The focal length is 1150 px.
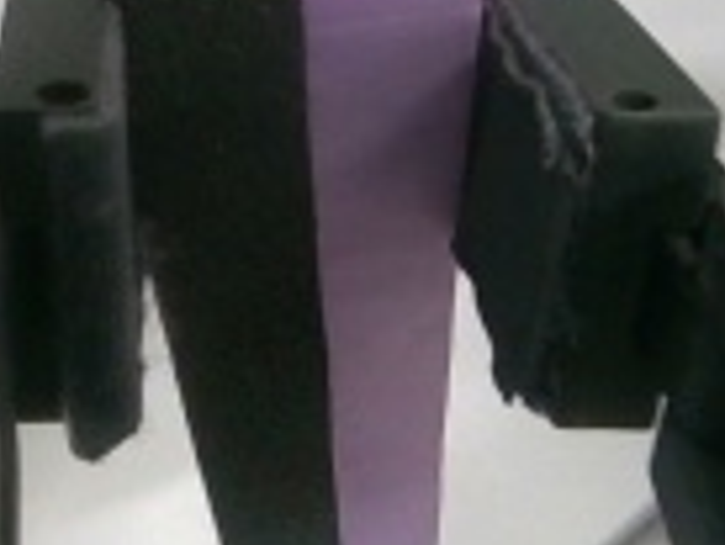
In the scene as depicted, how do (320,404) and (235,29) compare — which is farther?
(320,404)

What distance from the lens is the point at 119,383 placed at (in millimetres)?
89

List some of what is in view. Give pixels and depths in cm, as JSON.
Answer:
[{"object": "eraser", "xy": [314, 108], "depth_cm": 10.3}]

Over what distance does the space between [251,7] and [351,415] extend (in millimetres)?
49

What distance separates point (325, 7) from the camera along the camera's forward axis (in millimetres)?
98

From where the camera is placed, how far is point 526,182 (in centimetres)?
9.6

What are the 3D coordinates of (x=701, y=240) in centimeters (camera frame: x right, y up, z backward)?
(2.4, 0.3, -8.8)

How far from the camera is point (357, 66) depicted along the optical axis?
102 mm

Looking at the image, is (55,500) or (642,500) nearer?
(55,500)

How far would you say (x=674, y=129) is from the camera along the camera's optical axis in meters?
0.08

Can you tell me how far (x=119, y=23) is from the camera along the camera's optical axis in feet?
0.31

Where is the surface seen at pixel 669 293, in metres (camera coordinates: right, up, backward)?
(0.023, -0.001, -0.090)

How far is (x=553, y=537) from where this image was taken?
324 mm

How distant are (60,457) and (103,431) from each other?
12.6 cm

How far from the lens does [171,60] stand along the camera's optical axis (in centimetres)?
9.9

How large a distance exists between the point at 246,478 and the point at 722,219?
6.5 centimetres

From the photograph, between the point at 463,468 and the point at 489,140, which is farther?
the point at 463,468

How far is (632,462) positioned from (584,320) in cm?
26.7
